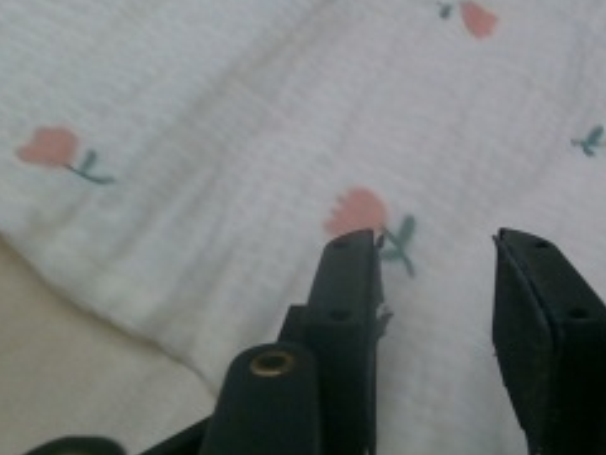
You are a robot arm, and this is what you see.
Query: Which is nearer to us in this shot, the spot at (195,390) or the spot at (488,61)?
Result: That would be the spot at (195,390).
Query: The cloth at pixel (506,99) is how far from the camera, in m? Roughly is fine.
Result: It's 0.18 m away.
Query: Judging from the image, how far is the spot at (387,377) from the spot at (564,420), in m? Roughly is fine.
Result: ~0.06 m
